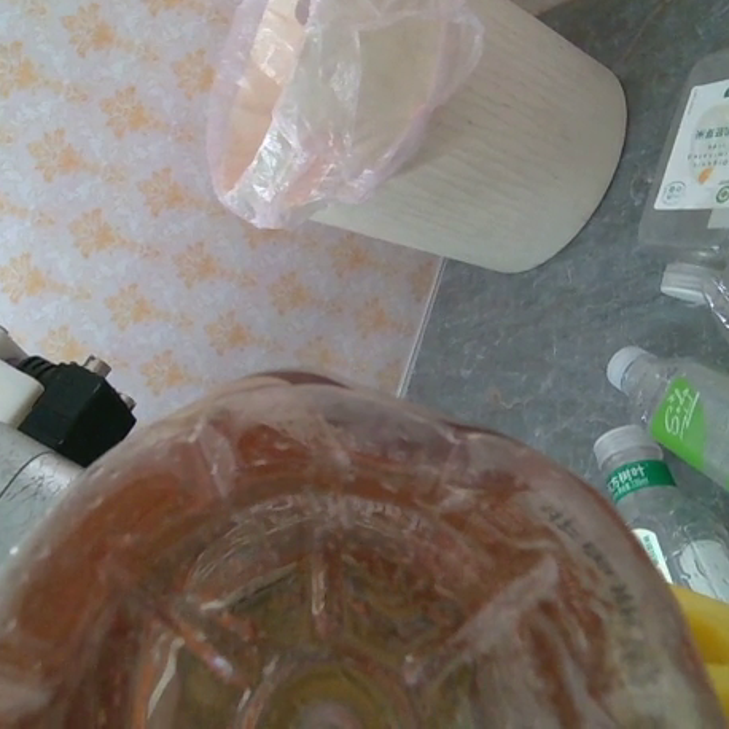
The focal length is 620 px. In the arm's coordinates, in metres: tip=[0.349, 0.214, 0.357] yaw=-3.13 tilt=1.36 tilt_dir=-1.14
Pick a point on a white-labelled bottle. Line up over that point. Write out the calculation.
White-labelled bottle: at (690, 546)
Spot straight below the gripper: right of the image
Offset right in the image ≈ -0.138 m
Offset up in the image ≈ 0.093 m
Image right, in the arm's axes = (cos(yaw), sin(yaw)) = (cos(-3.13), sin(-3.13)) = (-1.000, -0.012)
Image up, in the arm's axes = (-sin(yaw), cos(yaw)) = (0.012, -1.000)
Move = offset right × image right + offset up × image up = -0.138 × (-1.000, -0.012) + 0.093 × (0.012, -1.000) = (0.139, -0.091) m
Target = tip + move = (0.349, 0.214) + (0.139, -0.091) = (0.488, 0.123) m
Length of the move = √(0.139² + (-0.091)²) = 0.166 m
Lined up to begin with (within 0.02 m)? 0.166 ≥ 0.02, so no
